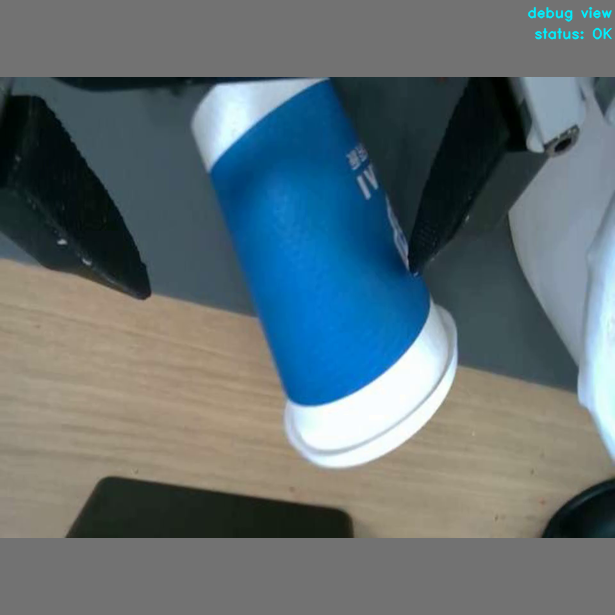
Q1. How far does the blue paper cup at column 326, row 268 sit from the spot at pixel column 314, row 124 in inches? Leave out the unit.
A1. 1.6

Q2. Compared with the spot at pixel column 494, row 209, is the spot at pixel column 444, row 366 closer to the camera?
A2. No.

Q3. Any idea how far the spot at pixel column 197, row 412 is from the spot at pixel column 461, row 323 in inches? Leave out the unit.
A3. 7.9

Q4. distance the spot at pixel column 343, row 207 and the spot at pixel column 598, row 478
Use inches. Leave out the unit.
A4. 12.6

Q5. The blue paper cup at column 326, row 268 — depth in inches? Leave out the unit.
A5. 4.5

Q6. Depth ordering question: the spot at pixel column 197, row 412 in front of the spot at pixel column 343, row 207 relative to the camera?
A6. No.

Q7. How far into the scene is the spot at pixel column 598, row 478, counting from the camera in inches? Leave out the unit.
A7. 10.7

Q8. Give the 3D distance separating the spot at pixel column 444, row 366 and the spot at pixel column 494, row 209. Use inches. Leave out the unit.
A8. 2.4

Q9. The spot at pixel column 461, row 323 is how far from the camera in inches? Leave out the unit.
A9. 8.3

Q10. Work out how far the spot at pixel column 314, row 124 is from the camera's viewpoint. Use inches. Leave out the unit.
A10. 4.4

